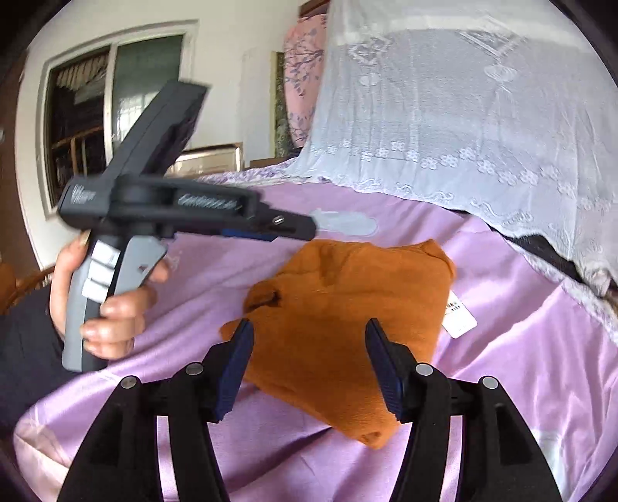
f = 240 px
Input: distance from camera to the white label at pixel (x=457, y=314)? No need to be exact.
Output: 236 millimeters.
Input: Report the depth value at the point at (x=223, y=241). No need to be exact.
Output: 396 millimeters.
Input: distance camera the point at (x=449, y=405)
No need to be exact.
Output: 52 millimeters.
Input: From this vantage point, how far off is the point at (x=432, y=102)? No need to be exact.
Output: 484 millimeters.
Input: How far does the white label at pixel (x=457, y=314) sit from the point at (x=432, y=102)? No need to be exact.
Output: 589 millimeters.
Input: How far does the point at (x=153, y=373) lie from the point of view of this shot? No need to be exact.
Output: 166 millimeters.
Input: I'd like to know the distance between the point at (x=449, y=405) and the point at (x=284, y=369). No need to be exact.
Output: 127 millimeters.
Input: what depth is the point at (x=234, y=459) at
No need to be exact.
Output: 114 millimeters.
